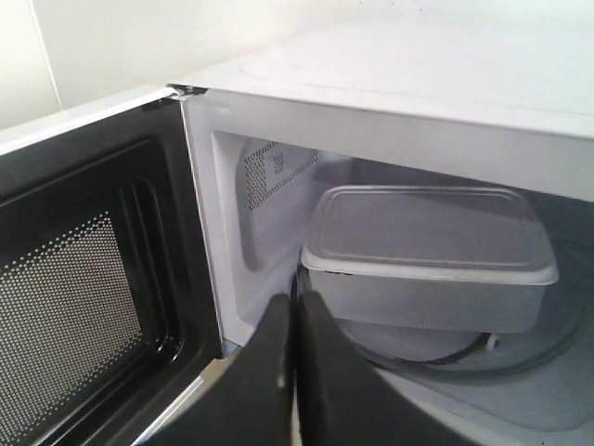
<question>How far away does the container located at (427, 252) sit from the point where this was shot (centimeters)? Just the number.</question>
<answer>35.6</answer>
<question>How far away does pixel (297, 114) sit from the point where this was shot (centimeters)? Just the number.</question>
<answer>26.3</answer>
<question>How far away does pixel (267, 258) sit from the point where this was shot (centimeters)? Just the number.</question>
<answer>43.2</answer>
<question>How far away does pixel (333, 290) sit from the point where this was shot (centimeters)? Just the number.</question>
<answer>36.2</answer>
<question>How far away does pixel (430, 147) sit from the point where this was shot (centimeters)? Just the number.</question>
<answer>22.9</answer>
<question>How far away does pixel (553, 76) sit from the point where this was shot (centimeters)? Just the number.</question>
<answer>28.1</answer>
